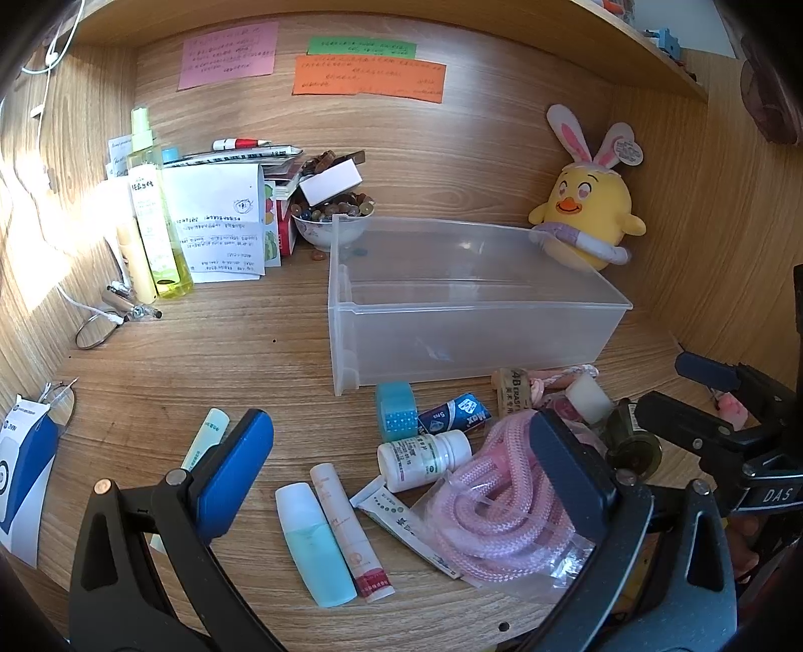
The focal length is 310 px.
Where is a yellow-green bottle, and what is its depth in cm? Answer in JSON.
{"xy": [163, 248], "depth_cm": 24.3}
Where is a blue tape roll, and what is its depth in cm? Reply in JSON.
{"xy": [397, 415], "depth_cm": 16.9}
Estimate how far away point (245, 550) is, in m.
0.119
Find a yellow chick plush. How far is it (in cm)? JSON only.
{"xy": [586, 211], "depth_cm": 36.0}
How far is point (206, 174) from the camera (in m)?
0.227
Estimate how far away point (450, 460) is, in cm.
15.8
